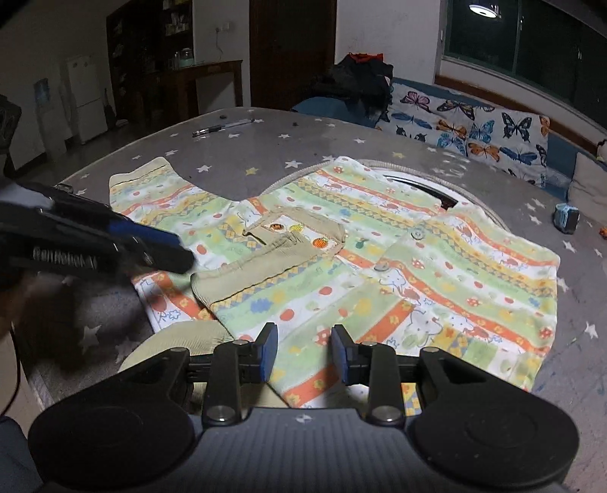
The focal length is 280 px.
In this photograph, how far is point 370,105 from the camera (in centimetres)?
160.1

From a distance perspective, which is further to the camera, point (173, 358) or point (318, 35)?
point (318, 35)

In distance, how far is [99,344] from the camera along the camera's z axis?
6.52 inches

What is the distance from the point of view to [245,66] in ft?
7.188

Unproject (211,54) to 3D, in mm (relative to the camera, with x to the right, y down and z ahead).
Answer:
(-960, -2164, 2242)

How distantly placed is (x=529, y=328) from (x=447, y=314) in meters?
0.080

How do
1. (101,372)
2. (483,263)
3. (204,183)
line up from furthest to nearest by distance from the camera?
(204,183) > (483,263) > (101,372)

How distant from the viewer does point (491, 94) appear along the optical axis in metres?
1.509

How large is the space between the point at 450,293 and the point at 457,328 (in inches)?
1.63

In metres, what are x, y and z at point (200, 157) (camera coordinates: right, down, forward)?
(-0.166, -0.170, 0.415)

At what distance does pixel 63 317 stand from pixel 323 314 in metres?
0.224

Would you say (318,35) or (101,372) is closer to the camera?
(101,372)

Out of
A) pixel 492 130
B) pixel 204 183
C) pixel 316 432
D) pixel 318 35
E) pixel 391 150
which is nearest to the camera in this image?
pixel 316 432

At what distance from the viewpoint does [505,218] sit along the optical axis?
1.022ft

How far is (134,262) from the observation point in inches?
5.55

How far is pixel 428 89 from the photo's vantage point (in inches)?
59.18

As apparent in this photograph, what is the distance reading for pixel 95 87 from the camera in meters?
2.679

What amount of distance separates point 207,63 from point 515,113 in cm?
252.9

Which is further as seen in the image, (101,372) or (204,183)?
(204,183)

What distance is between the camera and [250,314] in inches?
6.78

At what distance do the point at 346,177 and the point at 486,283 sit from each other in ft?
0.730

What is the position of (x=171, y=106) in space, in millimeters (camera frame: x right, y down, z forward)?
(-1639, -1934, 2845)

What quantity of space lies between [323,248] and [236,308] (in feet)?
0.344
